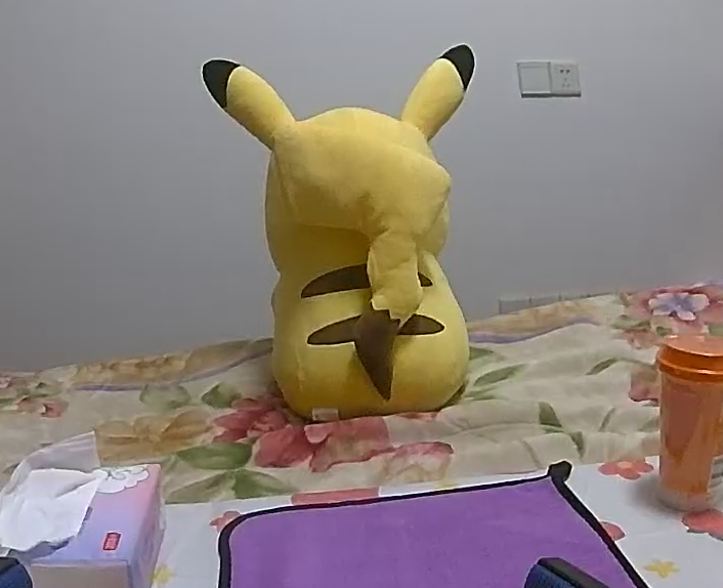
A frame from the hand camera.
**quick check: the tissue box or pixel (x=334, y=136) closer to cam?**
The tissue box

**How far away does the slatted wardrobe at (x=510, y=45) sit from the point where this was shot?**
I can't answer that: there isn't a slatted wardrobe in the photo.

**Estimate how far from the lens pixel (x=242, y=28) is.**
174.3 cm

**Give the pixel coordinates of a yellow plush toy.**
(x=357, y=274)

**the depth at the orange cup?**
55.6 cm

**Depth of pixel (x=176, y=331) from the viewer?**
185.8 cm

